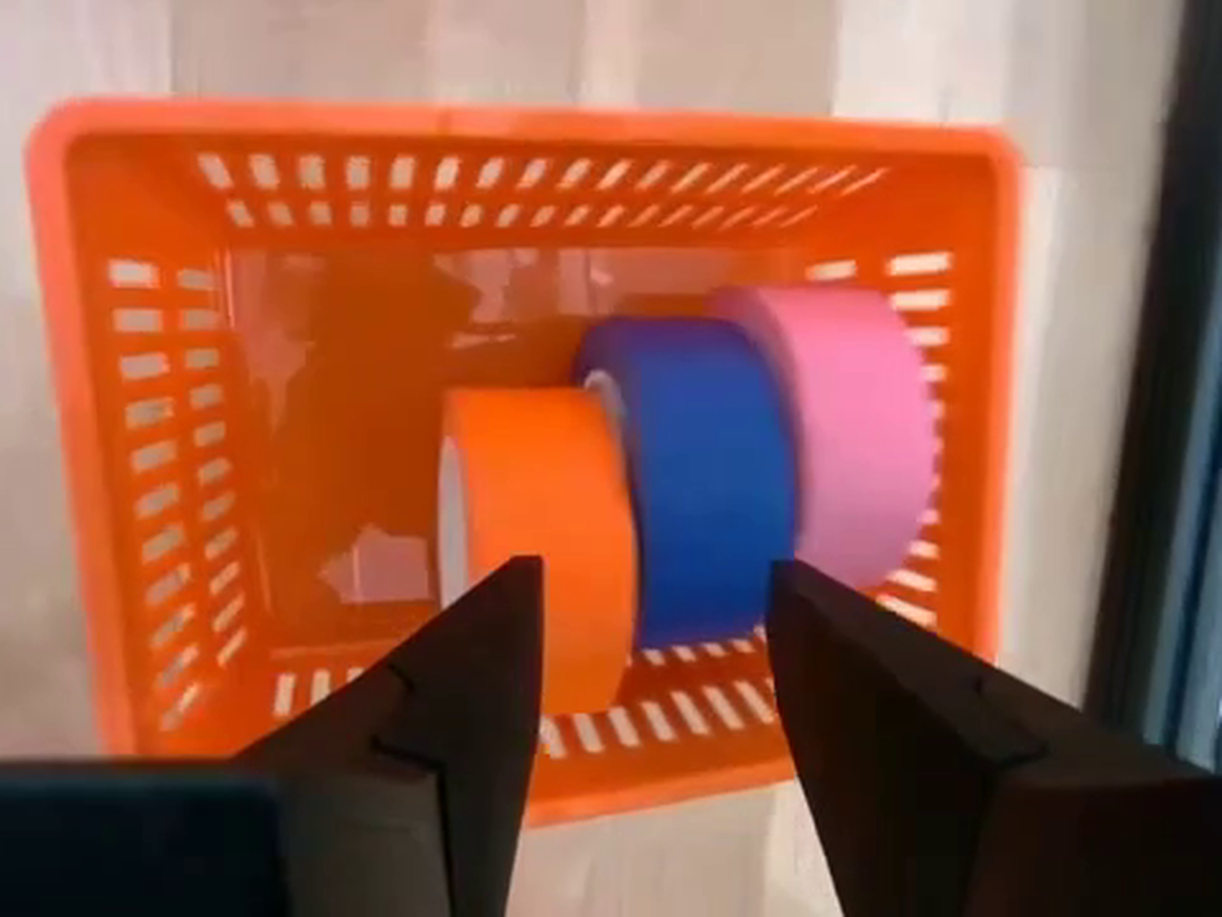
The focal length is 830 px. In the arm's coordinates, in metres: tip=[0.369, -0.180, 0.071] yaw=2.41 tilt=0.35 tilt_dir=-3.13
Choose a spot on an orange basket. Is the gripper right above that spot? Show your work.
Orange basket: pixel (322, 258)
Going straight down, the gripper lands at: (627, 565)
Error right in the image ~ -0.045 m
Error up in the image ~ 0.051 m
Image right, in the arm's axes = (cos(yaw), sin(yaw)) = (cos(2.41), sin(2.41)) = (-0.744, 0.668)
Image up, in the arm's axes = (-sin(yaw), cos(yaw)) = (-0.668, -0.744)
Move = error right * image right + error up * image up = -0.045 * (-0.744, 0.668) + 0.051 * (-0.668, -0.744) = (-0.001, -0.068) m
Target = tip + move = (0.369, -0.180) + (-0.001, -0.068) = (0.368, -0.248) m
Length of the move = sqrt((-0.001)**2 + (-0.068)**2) = 0.068 m
Lined up (within 0.02 m)? 0.068 >= 0.02, so no
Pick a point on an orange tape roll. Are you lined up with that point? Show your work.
Orange tape roll: pixel (530, 467)
Going straight down, the gripper lands at: (627, 565)
Error right in the image ~ -0.013 m
Error up in the image ~ 0.015 m
Image right, in the arm's axes = (cos(yaw), sin(yaw)) = (cos(2.41), sin(2.41)) = (-0.744, 0.668)
Image up, in the arm's axes = (-sin(yaw), cos(yaw)) = (-0.668, -0.744)
Move = error right * image right + error up * image up = -0.013 * (-0.744, 0.668) + 0.015 * (-0.668, -0.744) = (0.000, -0.020) m
Target = tip + move = (0.369, -0.180) + (0.000, -0.020) = (0.369, -0.200) m
Length of the move = sqrt(0.000**2 + (-0.020)**2) = 0.02000 m
Lined up (within 0.02 m)? 0.02000 >= 0.02, so no
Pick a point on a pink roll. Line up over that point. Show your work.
Pink roll: pixel (826, 329)
Going straight down, the gripper lands at: (627, 565)
Error right in the image ~ 0.038 m
Error up in the image ~ 0.037 m
Image right, in the arm's axes = (cos(yaw), sin(yaw)) = (cos(2.41), sin(2.41)) = (-0.744, 0.668)
Image up, in the arm's axes = (-sin(yaw), cos(yaw)) = (-0.668, -0.744)
Move = error right * image right + error up * image up = 0.038 * (-0.744, 0.668) + 0.037 * (-0.668, -0.744) = (-0.053, -0.002) m
Target = tip + move = (0.369, -0.180) + (-0.053, -0.002) = (0.316, -0.182) m
Length of the move = sqrt((-0.053)**2 + (-0.002)**2) = 0.053 m
Lined up already (within 0.02 m)? 0.053 >= 0.02, so no
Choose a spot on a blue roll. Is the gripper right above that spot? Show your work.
Blue roll: pixel (678, 370)
Going straight down, the gripper lands at: (627, 565)
Error right in the image ~ 0.012 m
Error up in the image ~ 0.030 m
Image right, in the arm's axes = (cos(yaw), sin(yaw)) = (cos(2.41), sin(2.41)) = (-0.744, 0.668)
Image up, in the arm's axes = (-sin(yaw), cos(yaw)) = (-0.668, -0.744)
Move = error right * image right + error up * image up = 0.012 * (-0.744, 0.668) + 0.030 * (-0.668, -0.744) = (-0.029, -0.014) m
Target = tip + move = (0.369, -0.180) + (-0.029, -0.014) = (0.340, -0.194) m
Length of the move = sqrt((-0.029)**2 + (-0.014)**2) = 0.032 m
Lined up (within 0.02 m)? 0.032 >= 0.02, so no
